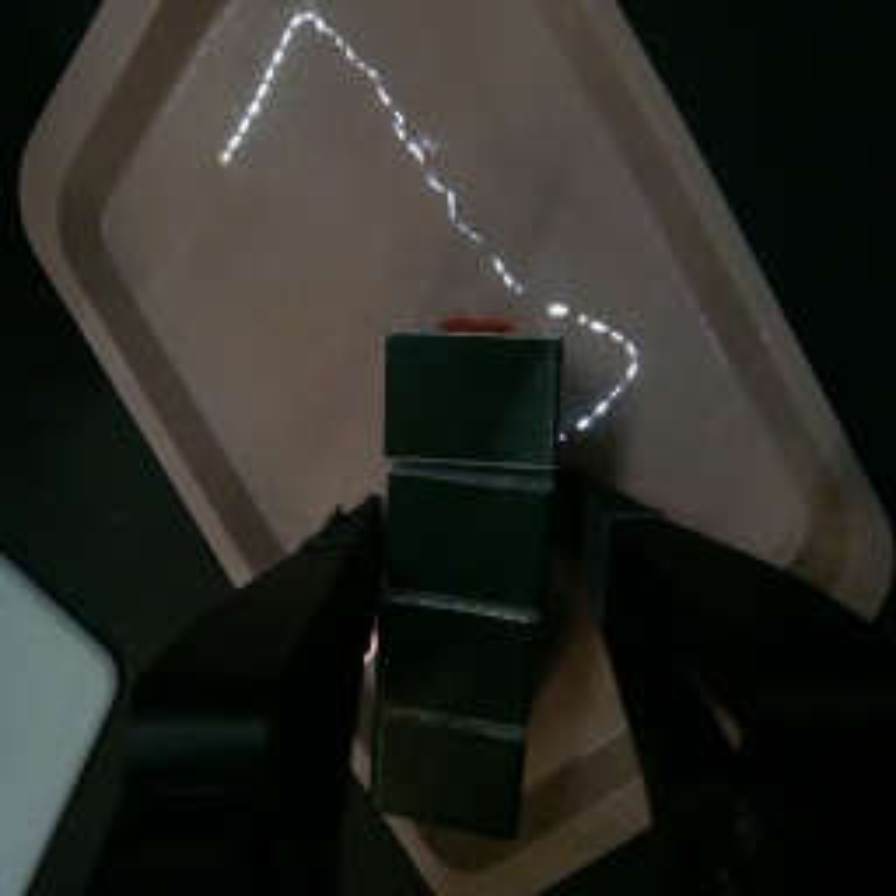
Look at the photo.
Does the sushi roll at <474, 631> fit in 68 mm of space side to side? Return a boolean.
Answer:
true
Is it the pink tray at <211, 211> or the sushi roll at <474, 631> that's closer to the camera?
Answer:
the sushi roll
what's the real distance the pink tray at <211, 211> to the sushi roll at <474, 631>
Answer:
12.0 cm
